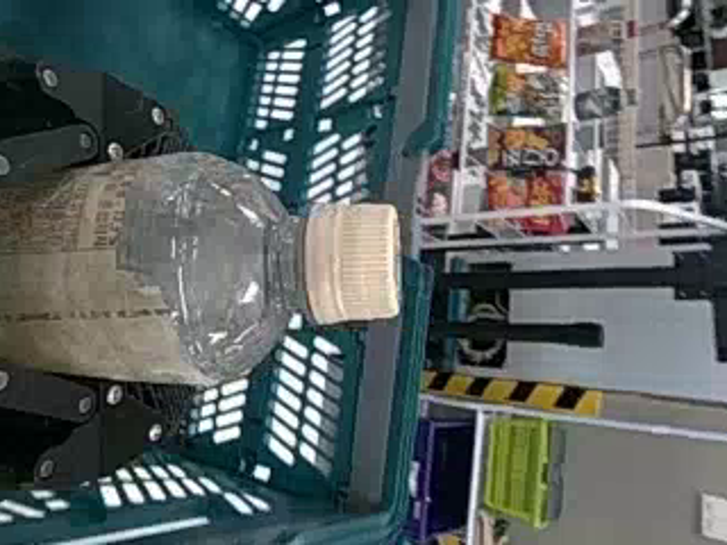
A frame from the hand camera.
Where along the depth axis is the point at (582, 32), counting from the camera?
The point at (582, 32) appears at a camera distance of 114.8 centimeters.
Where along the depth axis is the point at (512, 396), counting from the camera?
The point at (512, 396) appears at a camera distance of 198.7 centimeters.
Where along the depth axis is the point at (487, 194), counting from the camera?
The point at (487, 194) appears at a camera distance of 136.4 centimeters.
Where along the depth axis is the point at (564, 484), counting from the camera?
The point at (564, 484) appears at a camera distance of 180.0 centimeters.
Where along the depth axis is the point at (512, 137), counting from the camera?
The point at (512, 137) appears at a camera distance of 138.7 centimeters.
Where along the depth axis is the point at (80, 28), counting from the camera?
The point at (80, 28) appears at a camera distance of 39.1 centimeters.
